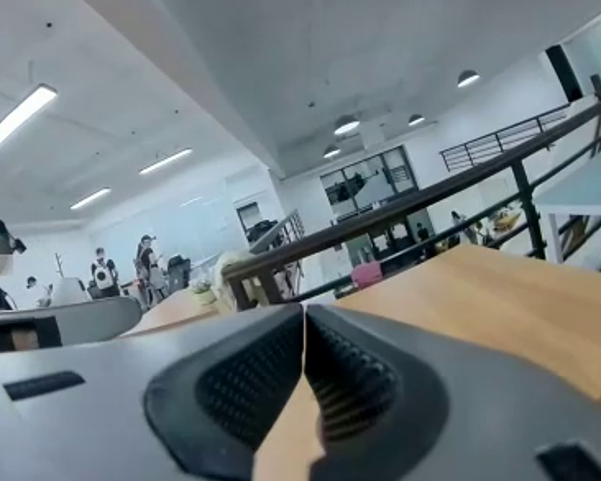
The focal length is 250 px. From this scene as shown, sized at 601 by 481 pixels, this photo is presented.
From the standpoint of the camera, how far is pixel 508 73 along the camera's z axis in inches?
142.86

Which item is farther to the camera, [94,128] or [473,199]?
[473,199]

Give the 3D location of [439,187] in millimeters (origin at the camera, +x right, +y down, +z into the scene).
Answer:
(632, -218, 1011)

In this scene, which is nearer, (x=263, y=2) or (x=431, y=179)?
(x=263, y=2)

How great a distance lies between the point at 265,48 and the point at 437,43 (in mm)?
3701

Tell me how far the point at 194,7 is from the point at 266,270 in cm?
278.4

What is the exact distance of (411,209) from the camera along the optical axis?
102.9 cm

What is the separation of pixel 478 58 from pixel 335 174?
189.16 inches

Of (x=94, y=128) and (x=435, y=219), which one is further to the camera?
(x=435, y=219)

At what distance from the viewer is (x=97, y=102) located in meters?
2.73

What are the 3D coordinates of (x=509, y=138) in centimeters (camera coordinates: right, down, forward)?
(497.7, -214.4, 439.2)

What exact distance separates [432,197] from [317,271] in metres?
2.78

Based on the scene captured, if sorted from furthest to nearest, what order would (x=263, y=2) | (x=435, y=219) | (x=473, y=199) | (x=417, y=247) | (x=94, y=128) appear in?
(x=435, y=219)
(x=473, y=199)
(x=94, y=128)
(x=263, y=2)
(x=417, y=247)

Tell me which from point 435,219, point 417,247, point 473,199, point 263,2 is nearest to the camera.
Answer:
point 417,247

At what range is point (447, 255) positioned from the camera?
923mm

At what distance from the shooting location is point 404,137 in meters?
6.59

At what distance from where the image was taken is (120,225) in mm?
5032

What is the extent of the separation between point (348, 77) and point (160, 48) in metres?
4.52

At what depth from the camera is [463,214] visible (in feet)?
21.34

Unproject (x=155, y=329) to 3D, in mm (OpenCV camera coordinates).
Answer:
(-889, 581, 1423)

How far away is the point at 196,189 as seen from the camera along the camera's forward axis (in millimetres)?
5175

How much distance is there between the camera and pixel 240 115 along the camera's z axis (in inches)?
84.53

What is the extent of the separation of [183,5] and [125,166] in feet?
13.99
